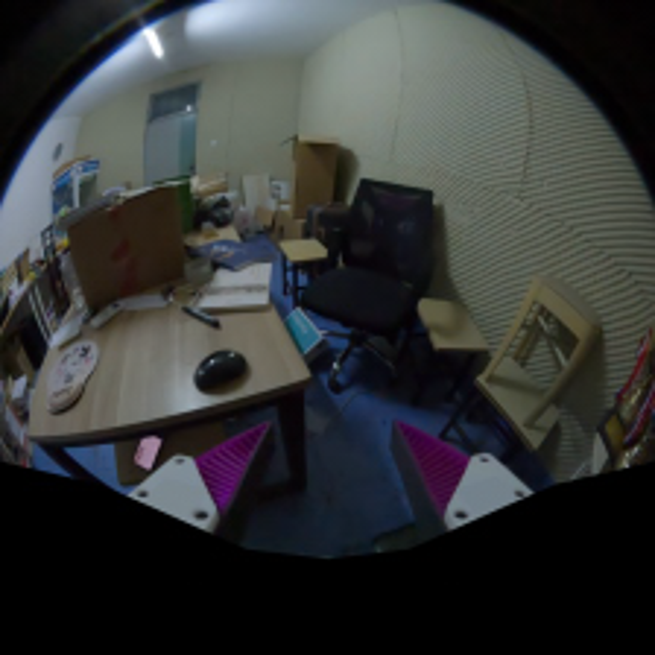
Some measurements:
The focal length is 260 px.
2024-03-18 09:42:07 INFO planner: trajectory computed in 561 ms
Checking: how far is the point at (x=536, y=358) from the cardboard box at (x=124, y=244)? Report lengths in centimeters.
=> 162.4
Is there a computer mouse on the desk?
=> Yes, there is a computer mouse on the desk.
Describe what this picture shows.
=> A fisheye view of a cluttered room shows a wooden desk with a black mouse on it, a black office chair, wooden seats and boxes, with two purple-padded gripper fingers in the foreground.
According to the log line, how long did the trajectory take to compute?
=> The trajectory took 561 ms to compute.
What is the Euclidean distance between the spot at pixel (x=203, y=223) and the black office chair at (x=372, y=270)? Report lengths in centimeters.
=> 98.1
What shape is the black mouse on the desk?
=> A rounded oval
how far is the wooden desk at (x=147, y=390) from the black mouse at (x=220, y=369) in real life
Report lengths in centimeters.
=> 16.5
